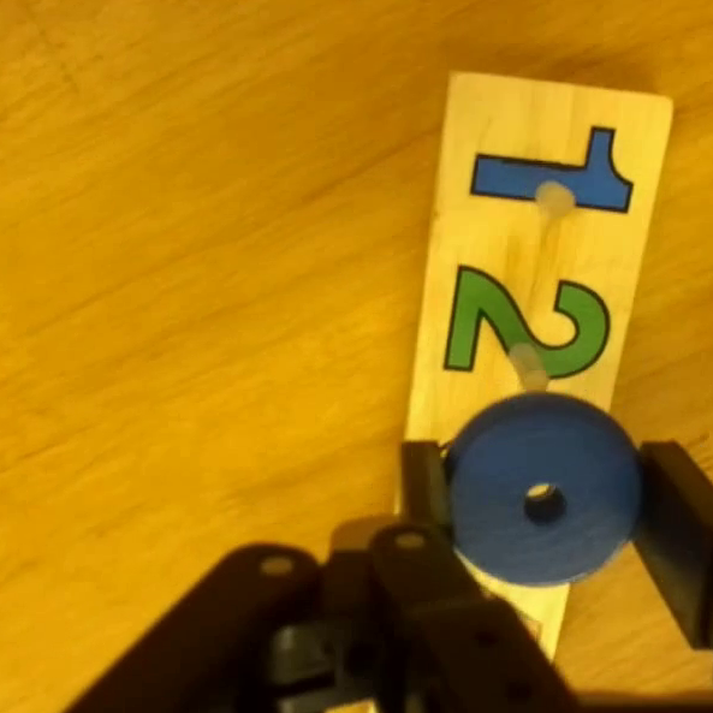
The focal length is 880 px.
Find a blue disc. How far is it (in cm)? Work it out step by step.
Pixel: (544, 475)
Edges: (536, 393), (554, 584)
Size in the image = sqrt((554 - 536)^2 + (584 - 393)^2) = 192 px
Real size ≈ 3.6 cm
Depth = focal length * real size / size in the image = 880 * 3.6 / 192 = 16.5 cm
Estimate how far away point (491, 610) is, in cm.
10.1
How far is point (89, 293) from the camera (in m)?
0.23
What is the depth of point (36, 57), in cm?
21.2
